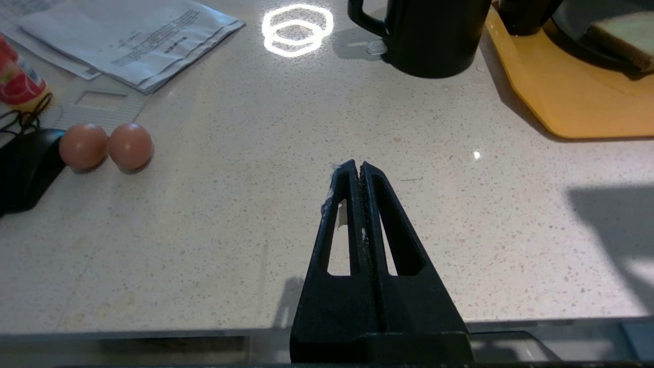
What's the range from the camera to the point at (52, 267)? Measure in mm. ~332 millimetres
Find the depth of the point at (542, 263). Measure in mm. ~311 millimetres
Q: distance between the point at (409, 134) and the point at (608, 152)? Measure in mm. ~229 millimetres
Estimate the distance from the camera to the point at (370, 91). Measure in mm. ~453 millimetres
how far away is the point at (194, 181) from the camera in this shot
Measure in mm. ~381 millimetres
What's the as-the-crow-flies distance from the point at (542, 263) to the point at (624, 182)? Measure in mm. ~150 millimetres
